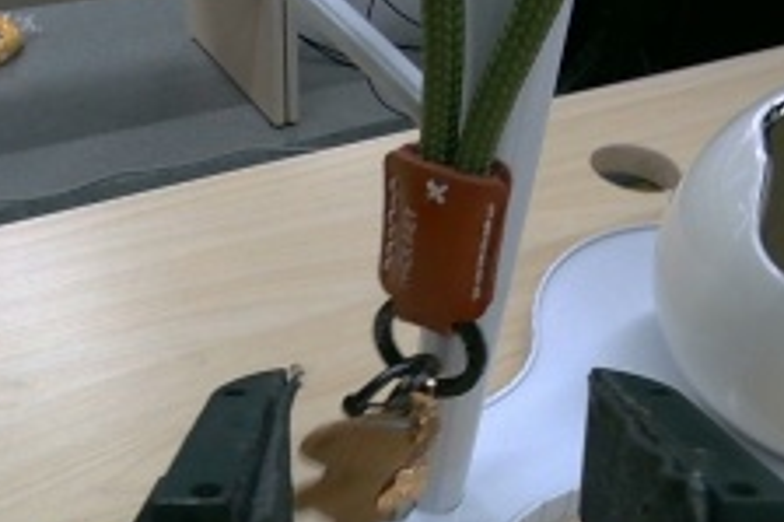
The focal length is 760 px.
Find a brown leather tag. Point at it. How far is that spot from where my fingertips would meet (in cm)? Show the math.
Where the fingertips would meet: pixel (442, 425), depth ≈ 11.4 cm
Brown leather tag: pixel (442, 204), depth ≈ 13.8 cm
Ahead = object depth − fingertip depth = 13.8 − 11.4 = 2.4 cm
Right of the fingertips ≈ 0.2 cm
Down from the fingertips ≈ -3.8 cm
Total distance = √(ahead² + right² + down²) = √(2.4² + 0.2² + (-3.8)²) = 4.5 cm
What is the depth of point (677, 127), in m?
0.451
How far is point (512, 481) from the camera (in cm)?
24.4
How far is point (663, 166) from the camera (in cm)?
42.0
